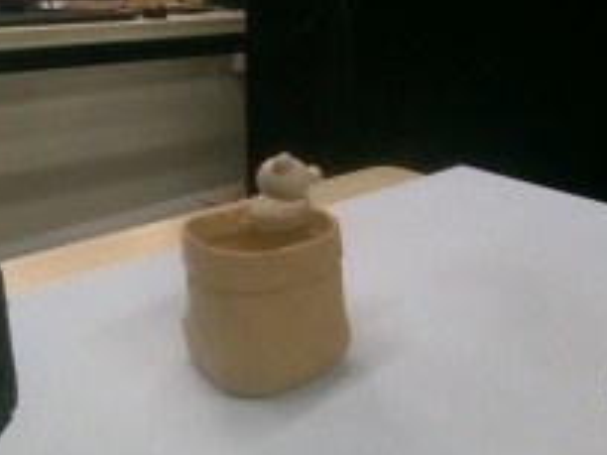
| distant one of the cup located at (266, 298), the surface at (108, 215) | the surface at (108, 215) |
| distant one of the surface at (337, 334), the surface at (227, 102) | the surface at (227, 102) |
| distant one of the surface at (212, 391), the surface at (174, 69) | the surface at (174, 69) |
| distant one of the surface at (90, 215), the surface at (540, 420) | the surface at (90, 215) |
